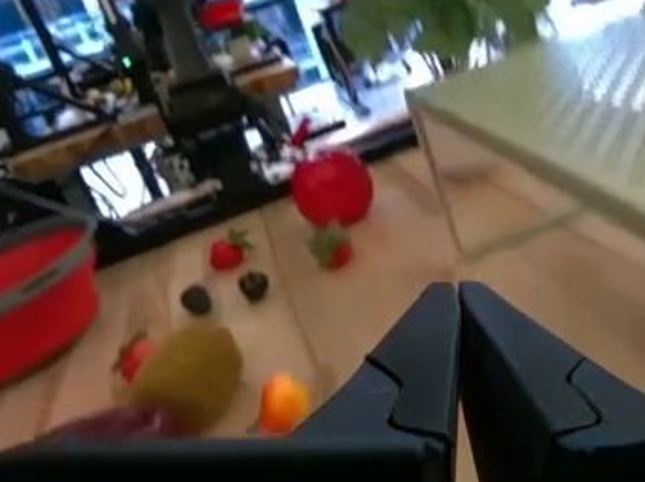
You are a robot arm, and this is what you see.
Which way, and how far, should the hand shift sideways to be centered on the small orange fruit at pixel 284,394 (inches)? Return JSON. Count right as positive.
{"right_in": -3.2}

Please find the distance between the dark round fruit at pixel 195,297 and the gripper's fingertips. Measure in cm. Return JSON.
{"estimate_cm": 44.8}

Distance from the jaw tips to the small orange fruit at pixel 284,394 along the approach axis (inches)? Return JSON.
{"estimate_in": 7.6}

